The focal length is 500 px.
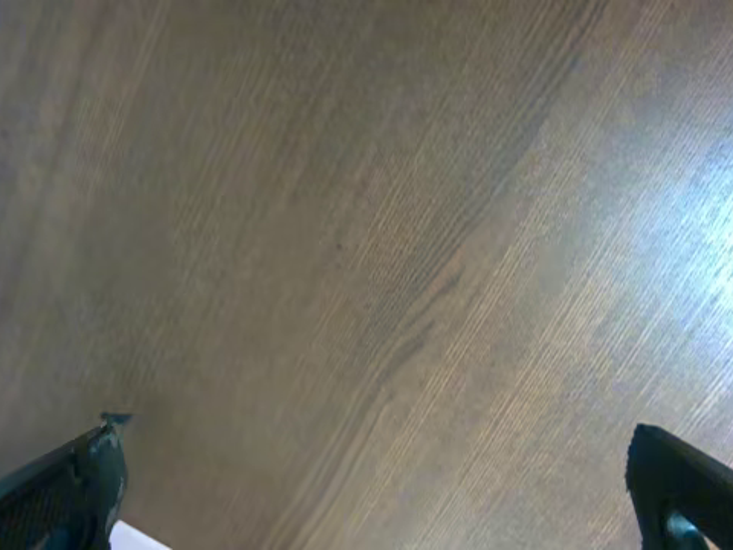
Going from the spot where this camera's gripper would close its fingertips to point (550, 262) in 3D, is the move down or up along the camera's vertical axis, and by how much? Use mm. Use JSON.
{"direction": "up", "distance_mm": 43}

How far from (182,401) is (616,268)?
331mm

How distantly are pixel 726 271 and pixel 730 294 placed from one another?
1.5 centimetres

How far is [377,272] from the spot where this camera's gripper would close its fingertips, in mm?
260

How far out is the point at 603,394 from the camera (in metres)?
0.338

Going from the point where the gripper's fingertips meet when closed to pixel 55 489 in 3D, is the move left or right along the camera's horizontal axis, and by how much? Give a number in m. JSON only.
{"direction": "left", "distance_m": 0.046}

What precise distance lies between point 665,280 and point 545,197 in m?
0.094

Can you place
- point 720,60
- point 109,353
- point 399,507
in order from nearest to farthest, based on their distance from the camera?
point 720,60
point 399,507
point 109,353

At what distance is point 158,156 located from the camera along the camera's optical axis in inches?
14.52

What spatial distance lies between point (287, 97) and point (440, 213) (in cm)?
13.6

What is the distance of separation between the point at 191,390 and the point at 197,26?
27.1 centimetres

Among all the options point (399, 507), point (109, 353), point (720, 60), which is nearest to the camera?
point (720, 60)

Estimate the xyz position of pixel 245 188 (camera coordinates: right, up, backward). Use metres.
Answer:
(-0.089, 0.063, -0.361)

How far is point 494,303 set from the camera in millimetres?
343

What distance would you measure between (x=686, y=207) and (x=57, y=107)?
0.457 metres

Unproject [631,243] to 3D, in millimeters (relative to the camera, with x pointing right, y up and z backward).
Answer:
(175, 21, -326)

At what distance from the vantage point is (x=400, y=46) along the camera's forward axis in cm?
33.5

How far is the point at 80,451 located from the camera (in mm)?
81

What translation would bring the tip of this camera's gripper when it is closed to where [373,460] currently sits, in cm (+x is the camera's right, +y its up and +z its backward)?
(0.6, -10.3, -27.2)

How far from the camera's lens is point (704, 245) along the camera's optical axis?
0.319 meters

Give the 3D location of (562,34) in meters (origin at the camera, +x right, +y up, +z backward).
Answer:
(0.127, 0.156, -0.320)

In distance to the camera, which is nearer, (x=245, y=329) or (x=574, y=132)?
(x=574, y=132)

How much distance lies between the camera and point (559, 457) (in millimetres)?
346

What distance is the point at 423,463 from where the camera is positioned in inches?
14.21

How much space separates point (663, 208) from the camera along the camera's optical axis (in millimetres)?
321

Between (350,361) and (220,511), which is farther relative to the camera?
(220,511)

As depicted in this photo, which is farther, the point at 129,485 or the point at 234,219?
the point at 129,485
